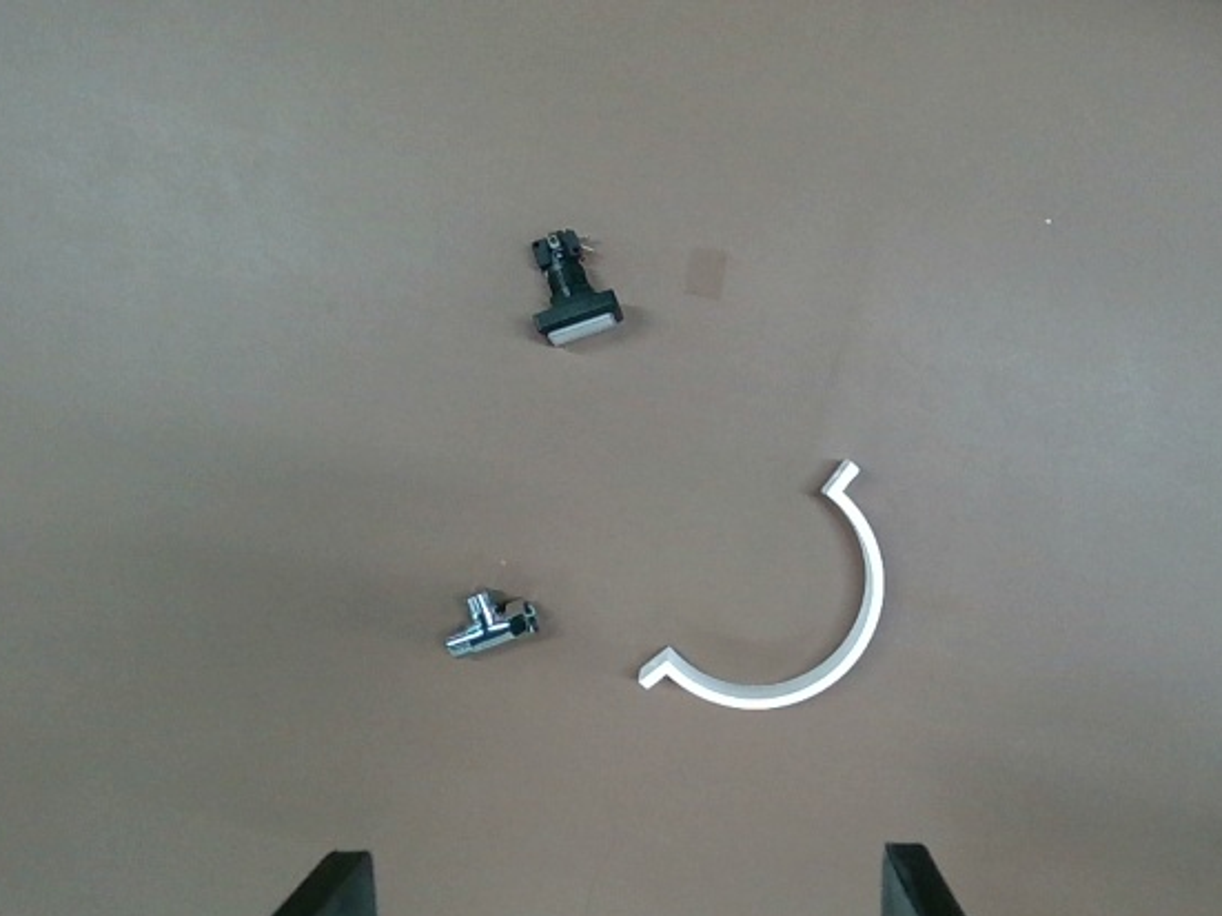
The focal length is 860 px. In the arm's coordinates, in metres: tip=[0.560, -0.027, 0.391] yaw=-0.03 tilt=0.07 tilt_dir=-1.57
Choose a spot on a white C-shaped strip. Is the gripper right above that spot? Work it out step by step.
White C-shaped strip: at (741, 697)
Spot straight below the gripper: (670, 539)
Error right in the picture: about 0.045 m
Error up in the picture: about -0.105 m
Picture right, in the arm's axes = (cos(yaw), sin(yaw)) = (cos(-0.03), sin(-0.03)) = (1.000, -0.030)
Picture up, in the arm's axes = (-sin(yaw), cos(yaw)) = (0.030, 1.000)
Move = error right * picture right + error up * picture up = 0.045 * (1.000, -0.030) + (-0.105) * (0.030, 1.000) = (0.042, -0.106) m
Goal = tip + move = (0.560, -0.027) + (0.042, -0.106) = (0.602, -0.133) m
Length of the move = sqrt(0.042^2 + (-0.106)^2) = 0.114 m
Lined up (within 0.02 m)? 0.114 >= 0.02, so no
